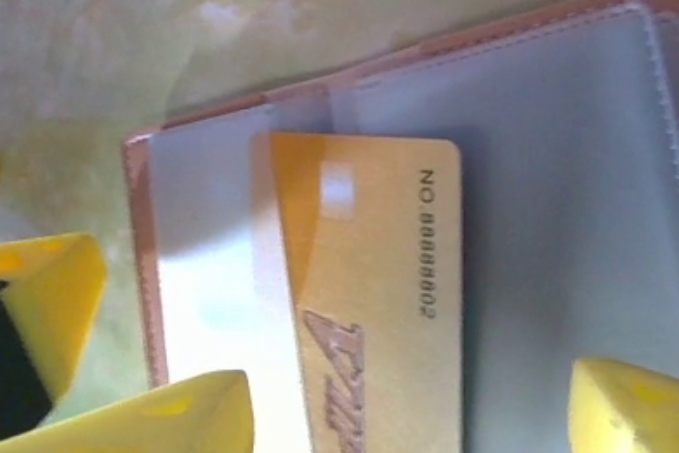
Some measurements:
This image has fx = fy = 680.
Can you tell me how I should move the hand, sideways, vertically and forward or back, to get to the shiny gold credit card @ 367,209, in mm? Format: JSON Count right and down and forward as positive.
Answer:
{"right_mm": -8, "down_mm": -4, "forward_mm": 44}
